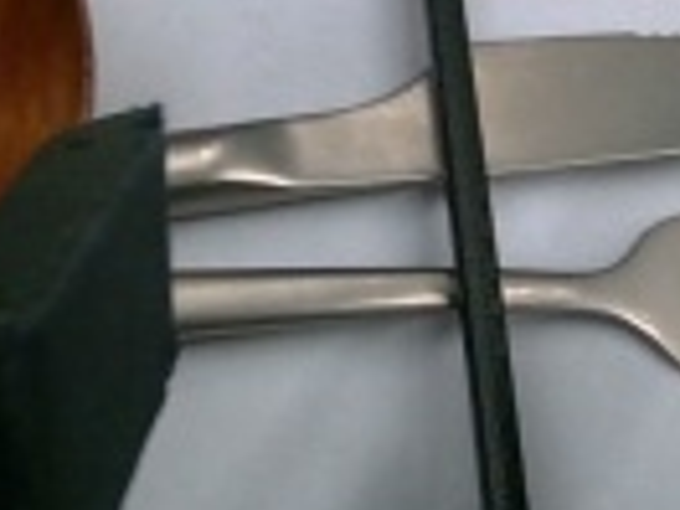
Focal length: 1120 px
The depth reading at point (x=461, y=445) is 5.3 in.
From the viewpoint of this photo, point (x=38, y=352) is 2.7 in away.
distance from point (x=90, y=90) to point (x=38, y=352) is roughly 2.8 in
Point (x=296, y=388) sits 5.4 in from the camera.
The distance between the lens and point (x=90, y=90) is 5.2 in.
